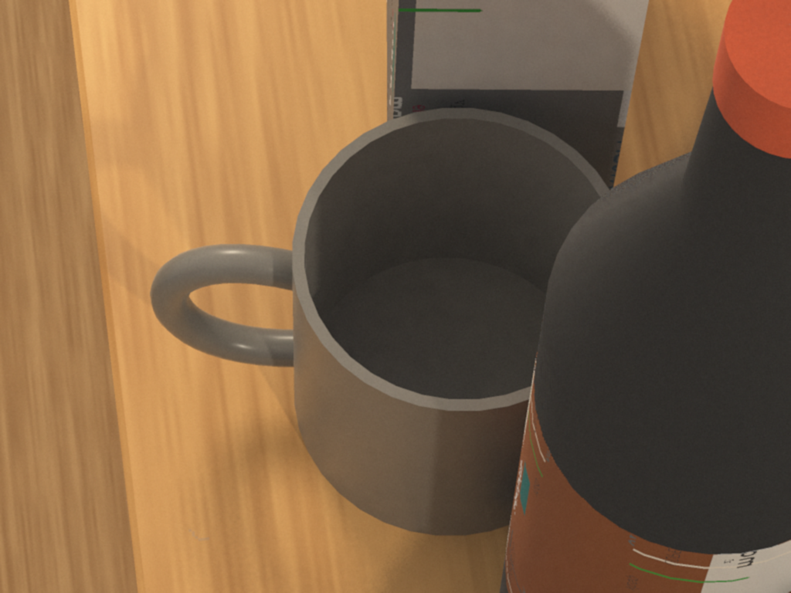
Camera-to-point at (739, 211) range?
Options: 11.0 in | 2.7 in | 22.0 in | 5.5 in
22.0 in
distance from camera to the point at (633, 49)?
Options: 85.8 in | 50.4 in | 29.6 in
29.6 in
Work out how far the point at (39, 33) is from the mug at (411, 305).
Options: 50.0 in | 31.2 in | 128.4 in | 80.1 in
31.2 in
